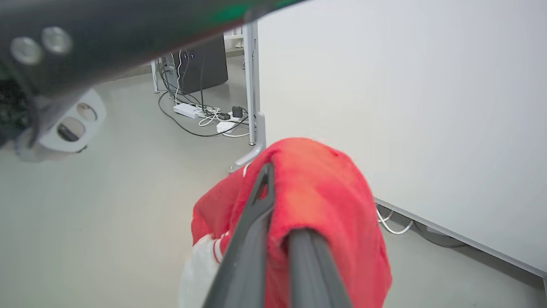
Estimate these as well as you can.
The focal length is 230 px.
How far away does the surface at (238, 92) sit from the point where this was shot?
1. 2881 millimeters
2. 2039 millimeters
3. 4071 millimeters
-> 2. 2039 millimeters
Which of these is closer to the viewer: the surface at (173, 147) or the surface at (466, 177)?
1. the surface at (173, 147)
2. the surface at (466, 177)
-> 2. the surface at (466, 177)
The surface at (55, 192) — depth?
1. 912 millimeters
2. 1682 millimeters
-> 1. 912 millimeters
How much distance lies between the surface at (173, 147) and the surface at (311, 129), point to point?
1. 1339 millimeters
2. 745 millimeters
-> 2. 745 millimeters
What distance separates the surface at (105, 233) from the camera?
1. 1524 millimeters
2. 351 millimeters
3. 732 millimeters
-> 3. 732 millimeters
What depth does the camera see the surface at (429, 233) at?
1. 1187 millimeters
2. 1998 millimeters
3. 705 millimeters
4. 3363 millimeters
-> 3. 705 millimeters
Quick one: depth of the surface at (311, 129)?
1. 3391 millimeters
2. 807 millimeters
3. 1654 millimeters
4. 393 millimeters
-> 2. 807 millimeters
